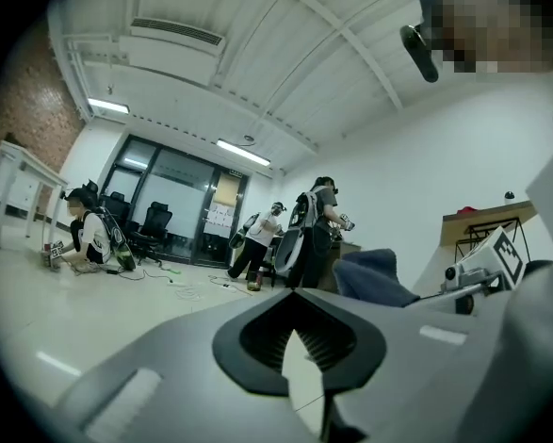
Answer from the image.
Between the point at [197, 198] and the point at [370, 207], the one that comes first in depth is the point at [370, 207].
Measured from the camera, the point at [346, 279] is 0.12 m away.
The point at [202, 125] appears at a camera distance of 2.60 m.
In this photo, of the point at [380, 130] and the point at [261, 177], the more distant one is the point at [261, 177].
The scene depth at the point at [228, 180] is 3.63 m.
The straight-line distance between the point at [197, 198] and the point at [261, 177] is 1.75 m.
